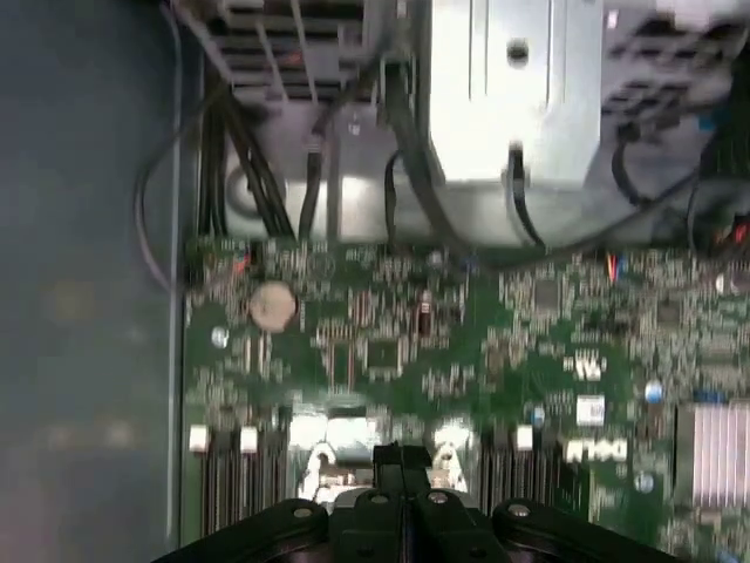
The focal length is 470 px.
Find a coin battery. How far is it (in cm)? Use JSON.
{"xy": [272, 305], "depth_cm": 20.2}
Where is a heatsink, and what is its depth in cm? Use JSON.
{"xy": [715, 450], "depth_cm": 20.6}
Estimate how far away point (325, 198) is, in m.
0.223
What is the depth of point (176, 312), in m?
0.200
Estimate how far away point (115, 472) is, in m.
0.155
